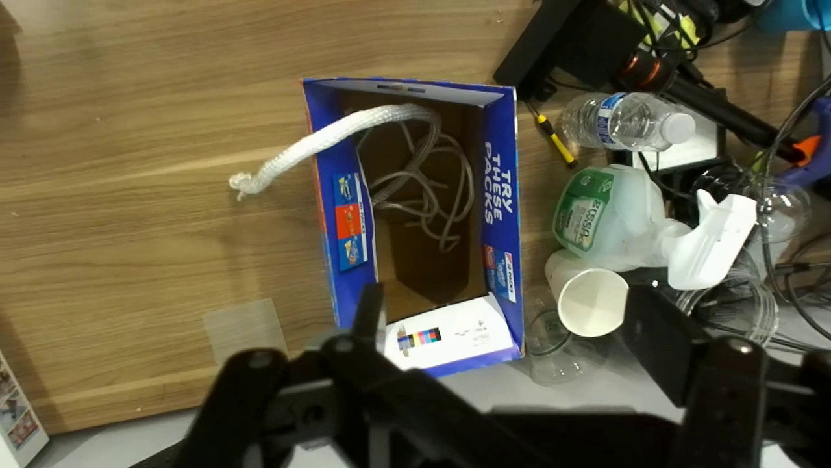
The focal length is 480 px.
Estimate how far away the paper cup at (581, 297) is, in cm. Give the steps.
Physical span ~ 8.3 cm
Edges: (567, 329), (596, 267)
Span in the image = sqrt((596 - 567)**2 + (329 - 267)**2) = 68 px
Distance from the camera = focal length * physical span / span in the image = 480 * 8.3 / 68 = 58.6 cm
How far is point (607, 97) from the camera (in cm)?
52.7
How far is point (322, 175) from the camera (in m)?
0.378
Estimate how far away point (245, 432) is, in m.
0.087
